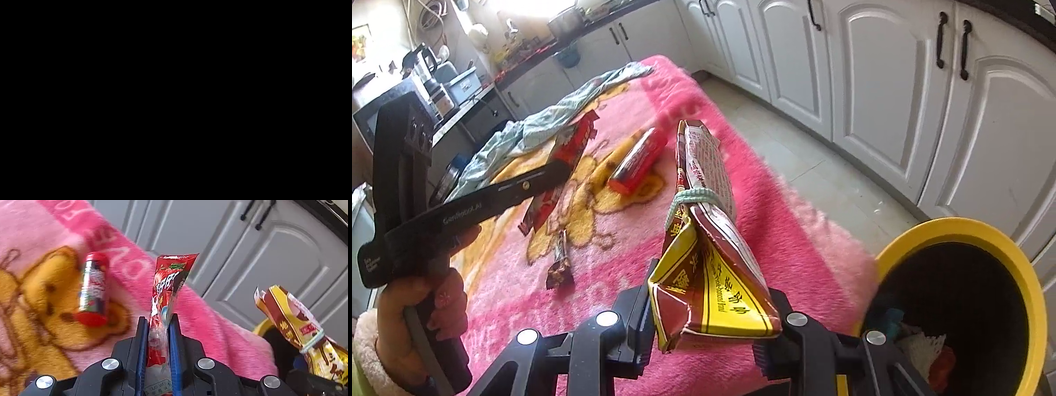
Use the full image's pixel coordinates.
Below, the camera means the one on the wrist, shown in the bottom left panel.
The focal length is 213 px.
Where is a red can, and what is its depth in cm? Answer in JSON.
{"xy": [92, 292], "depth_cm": 21.3}
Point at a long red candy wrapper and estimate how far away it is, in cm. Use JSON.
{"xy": [168, 296], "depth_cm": 11.7}
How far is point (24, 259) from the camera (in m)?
0.243
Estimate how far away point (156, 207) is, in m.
0.854
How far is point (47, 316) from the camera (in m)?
0.202
